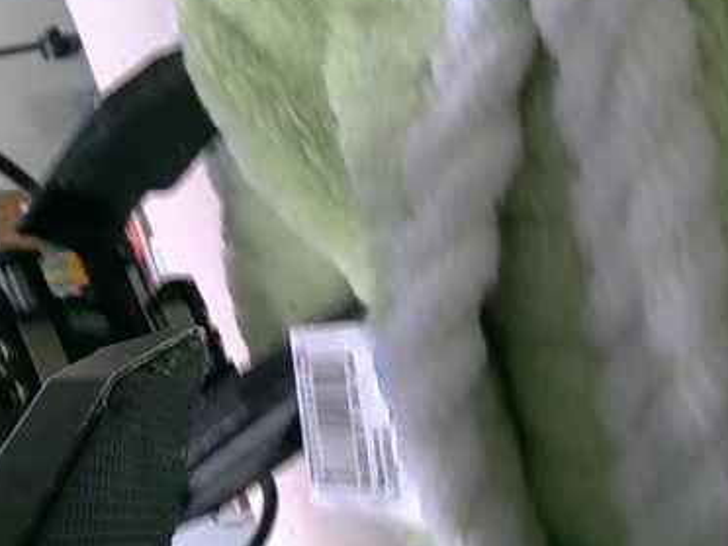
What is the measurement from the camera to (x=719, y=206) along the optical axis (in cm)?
6.7

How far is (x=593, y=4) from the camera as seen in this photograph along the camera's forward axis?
0.205ft

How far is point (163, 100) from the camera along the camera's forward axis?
16.3cm

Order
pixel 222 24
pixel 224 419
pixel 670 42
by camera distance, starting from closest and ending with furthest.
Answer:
pixel 670 42
pixel 222 24
pixel 224 419

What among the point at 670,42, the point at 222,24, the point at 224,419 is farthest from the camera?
the point at 224,419

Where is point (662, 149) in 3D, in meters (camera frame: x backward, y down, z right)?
(-0.064, -0.010, 0.025)

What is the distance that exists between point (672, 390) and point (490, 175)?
0.02 metres

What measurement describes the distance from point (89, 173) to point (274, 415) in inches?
2.94

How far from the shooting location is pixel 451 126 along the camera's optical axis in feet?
0.22

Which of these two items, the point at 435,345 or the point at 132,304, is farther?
the point at 132,304

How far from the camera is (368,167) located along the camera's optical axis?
0.241 feet

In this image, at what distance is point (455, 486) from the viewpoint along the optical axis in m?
0.07

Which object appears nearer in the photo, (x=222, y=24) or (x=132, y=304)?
(x=222, y=24)

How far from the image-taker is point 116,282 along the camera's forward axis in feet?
0.61

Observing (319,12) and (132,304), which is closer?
(319,12)

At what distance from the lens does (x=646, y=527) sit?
0.211ft

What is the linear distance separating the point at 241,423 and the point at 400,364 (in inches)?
3.03

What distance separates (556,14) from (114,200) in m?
0.14

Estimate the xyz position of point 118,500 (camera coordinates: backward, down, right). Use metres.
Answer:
(-0.073, 0.021, -0.023)

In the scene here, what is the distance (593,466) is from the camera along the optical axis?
0.216ft

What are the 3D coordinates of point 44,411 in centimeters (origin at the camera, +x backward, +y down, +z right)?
(-7.2, 1.3, -3.0)

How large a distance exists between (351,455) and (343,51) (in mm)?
65
